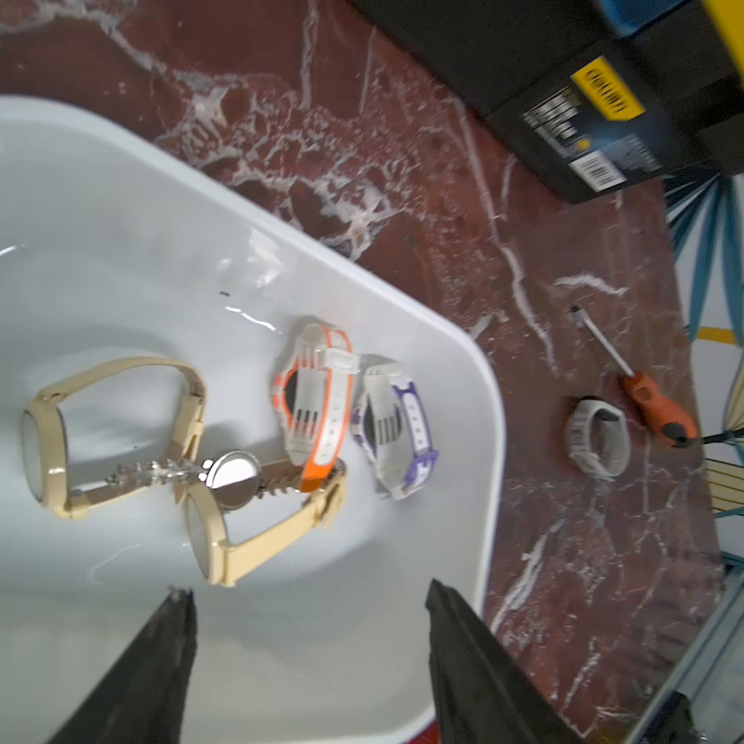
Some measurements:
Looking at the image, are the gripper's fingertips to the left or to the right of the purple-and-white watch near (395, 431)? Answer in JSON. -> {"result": "left"}
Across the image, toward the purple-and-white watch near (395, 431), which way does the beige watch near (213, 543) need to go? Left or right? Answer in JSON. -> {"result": "right"}
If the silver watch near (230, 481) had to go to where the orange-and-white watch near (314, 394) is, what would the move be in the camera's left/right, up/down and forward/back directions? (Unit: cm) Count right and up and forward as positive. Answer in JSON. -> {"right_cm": 3.7, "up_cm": 3.5, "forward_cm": 1.0}
